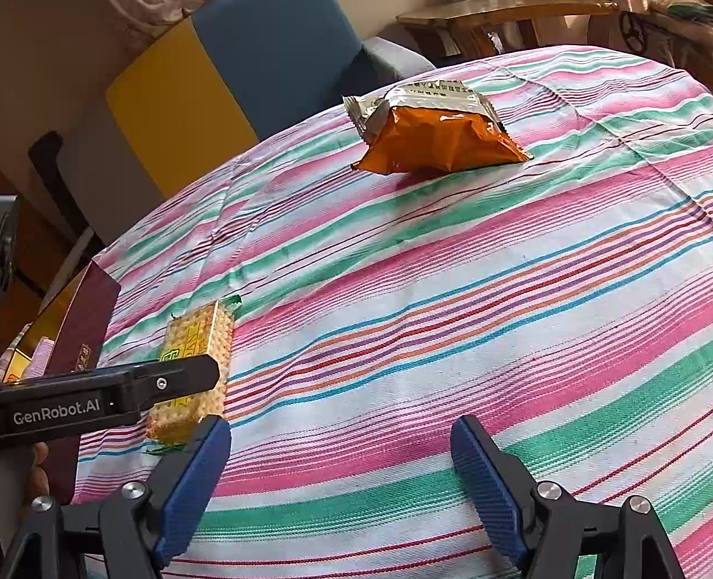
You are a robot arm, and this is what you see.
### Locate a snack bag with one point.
[436, 137]

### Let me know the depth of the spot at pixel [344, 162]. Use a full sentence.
The distance between the camera and the spot at pixel [344, 162] comes out to 29.5 centimeters.

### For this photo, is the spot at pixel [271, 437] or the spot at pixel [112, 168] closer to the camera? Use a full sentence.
Of the spot at pixel [271, 437] and the spot at pixel [112, 168], the camera is closer to the spot at pixel [271, 437].

